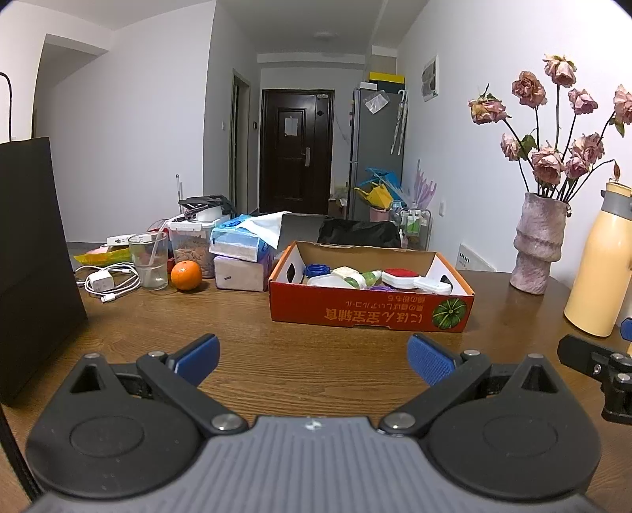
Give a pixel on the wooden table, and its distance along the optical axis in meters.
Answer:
(277, 355), 0.381 meters

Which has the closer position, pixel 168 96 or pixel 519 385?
pixel 519 385

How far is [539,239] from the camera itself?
53.0cm

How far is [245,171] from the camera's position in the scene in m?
3.931

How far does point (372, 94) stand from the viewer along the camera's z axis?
2.652 m

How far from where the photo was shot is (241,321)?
0.458 m

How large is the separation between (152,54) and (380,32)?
249.4 cm

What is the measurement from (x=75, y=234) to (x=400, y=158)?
392.1 centimetres

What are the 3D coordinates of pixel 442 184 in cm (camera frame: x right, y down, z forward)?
(88.1, -54.5, 186.6)

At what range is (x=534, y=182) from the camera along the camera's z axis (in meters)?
0.872

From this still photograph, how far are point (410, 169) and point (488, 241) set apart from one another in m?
1.595

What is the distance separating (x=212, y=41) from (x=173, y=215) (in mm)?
1800

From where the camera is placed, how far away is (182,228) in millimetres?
556

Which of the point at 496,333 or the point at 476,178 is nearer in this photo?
the point at 496,333

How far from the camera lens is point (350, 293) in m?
0.428

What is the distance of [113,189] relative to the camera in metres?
2.566

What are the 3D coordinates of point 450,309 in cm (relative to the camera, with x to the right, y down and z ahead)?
(21.2, 7.3, 42.4)

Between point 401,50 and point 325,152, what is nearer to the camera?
point 401,50

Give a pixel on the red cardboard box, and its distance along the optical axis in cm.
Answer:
(369, 314), 44.0 cm
